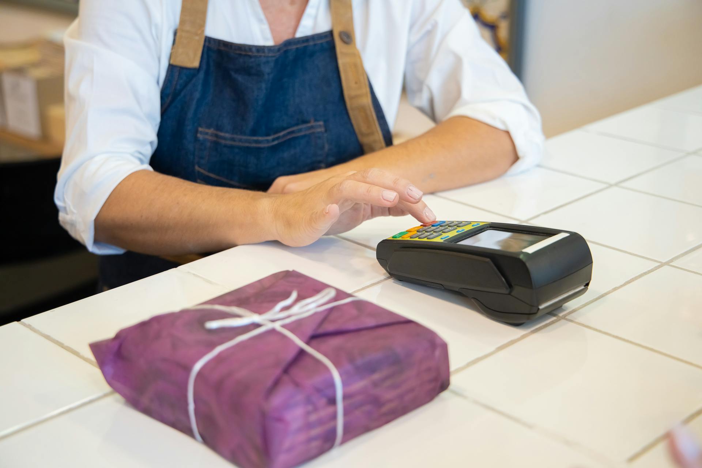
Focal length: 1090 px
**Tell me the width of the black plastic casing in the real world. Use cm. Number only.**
7.3

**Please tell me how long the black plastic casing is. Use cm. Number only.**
16.9

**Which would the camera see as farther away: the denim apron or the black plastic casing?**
denim apron

